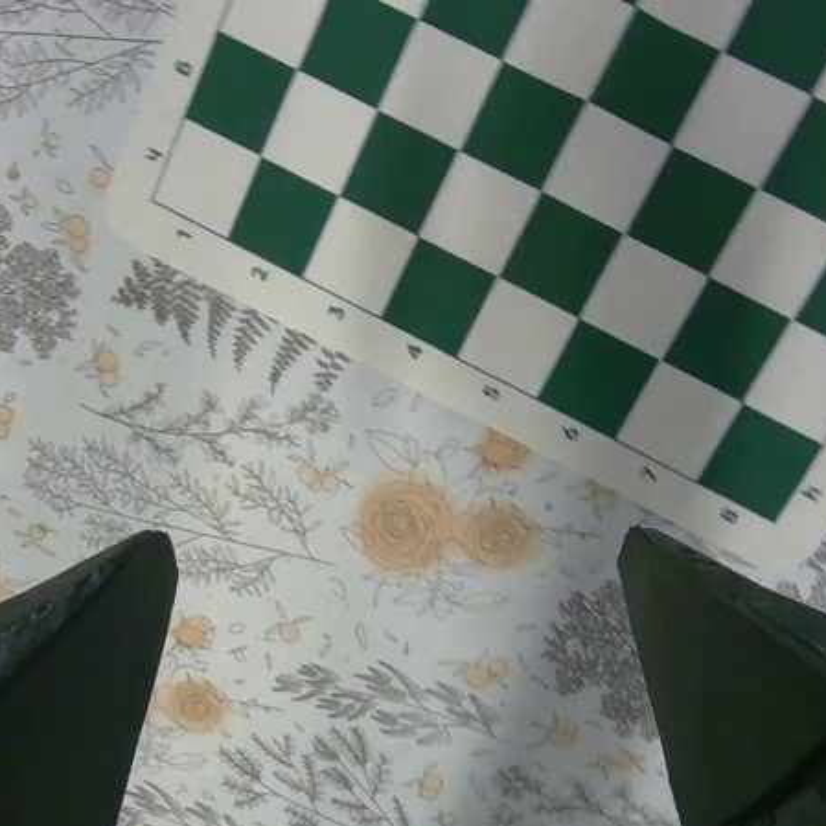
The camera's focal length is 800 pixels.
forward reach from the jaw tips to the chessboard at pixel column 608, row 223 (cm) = 19.1
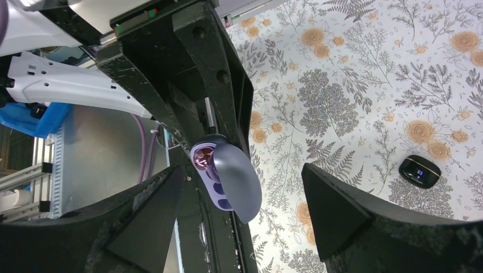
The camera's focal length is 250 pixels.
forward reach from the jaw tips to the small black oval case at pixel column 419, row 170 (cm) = 12.7
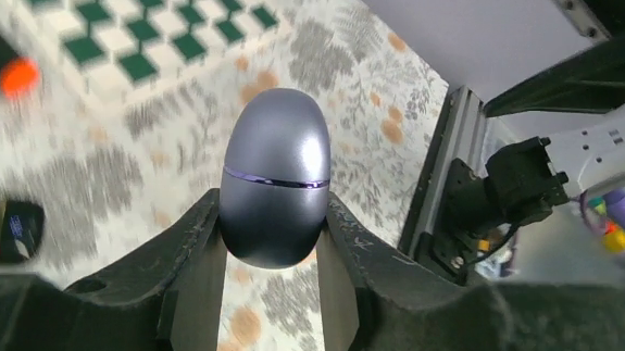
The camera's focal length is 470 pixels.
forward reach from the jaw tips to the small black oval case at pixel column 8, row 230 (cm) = 7.6
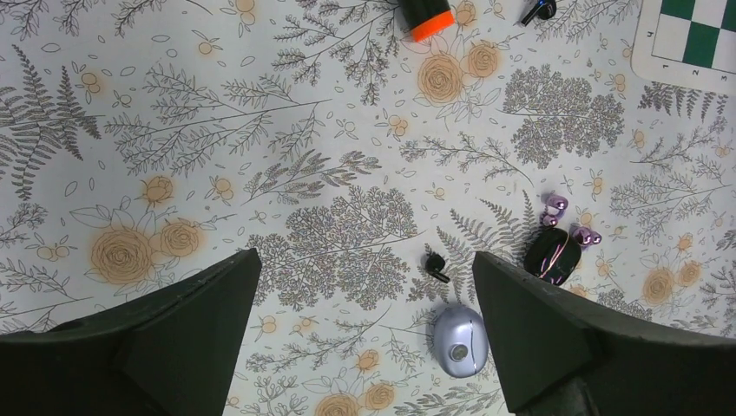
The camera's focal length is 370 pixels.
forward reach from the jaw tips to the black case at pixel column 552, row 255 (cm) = 10.1
